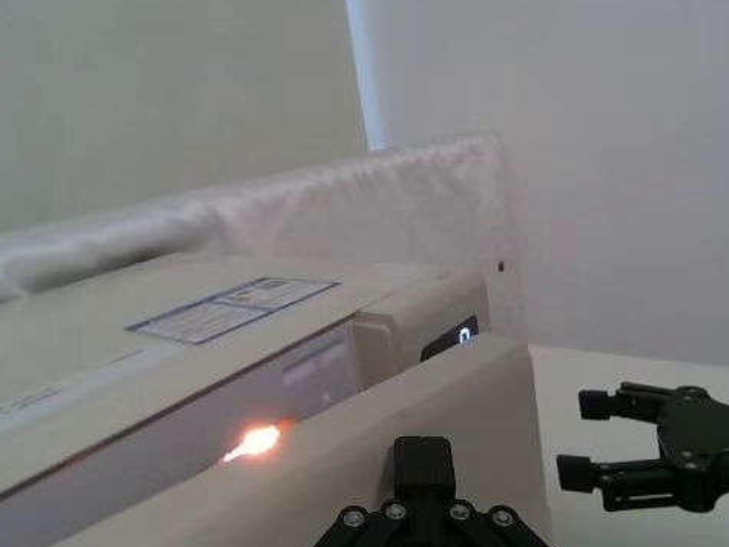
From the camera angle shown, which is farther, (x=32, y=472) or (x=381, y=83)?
(x=381, y=83)

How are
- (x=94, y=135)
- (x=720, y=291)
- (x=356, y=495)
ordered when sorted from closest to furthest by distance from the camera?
(x=356, y=495) < (x=94, y=135) < (x=720, y=291)

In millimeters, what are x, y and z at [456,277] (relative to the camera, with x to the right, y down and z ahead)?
(47, 2, 310)

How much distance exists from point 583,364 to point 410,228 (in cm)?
27.0

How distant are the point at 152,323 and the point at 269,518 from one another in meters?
0.171

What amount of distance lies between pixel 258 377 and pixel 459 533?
0.113 meters

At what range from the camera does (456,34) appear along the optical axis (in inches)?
34.83

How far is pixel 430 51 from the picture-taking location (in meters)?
0.915

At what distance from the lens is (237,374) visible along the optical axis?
0.227 meters

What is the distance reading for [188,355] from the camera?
25.1 centimetres

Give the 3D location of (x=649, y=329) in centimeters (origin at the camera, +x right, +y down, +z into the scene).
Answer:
(41.4, 8.1, 87.1)

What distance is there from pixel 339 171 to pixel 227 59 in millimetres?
201

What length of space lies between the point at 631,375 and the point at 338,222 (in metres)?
0.366

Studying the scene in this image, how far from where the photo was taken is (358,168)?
0.709 meters

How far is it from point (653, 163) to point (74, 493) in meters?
0.806

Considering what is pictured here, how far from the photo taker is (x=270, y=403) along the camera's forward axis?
242 mm

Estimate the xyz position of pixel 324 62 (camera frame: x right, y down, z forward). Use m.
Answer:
(-0.057, -0.306, 0.868)

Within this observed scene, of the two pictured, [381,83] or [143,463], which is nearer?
[143,463]

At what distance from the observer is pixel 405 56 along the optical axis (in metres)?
0.937

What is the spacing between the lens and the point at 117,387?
22.6 centimetres

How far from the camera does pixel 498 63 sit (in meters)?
0.867

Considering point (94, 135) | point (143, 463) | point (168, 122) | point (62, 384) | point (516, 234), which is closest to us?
point (143, 463)

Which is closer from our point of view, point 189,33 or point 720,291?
point 189,33
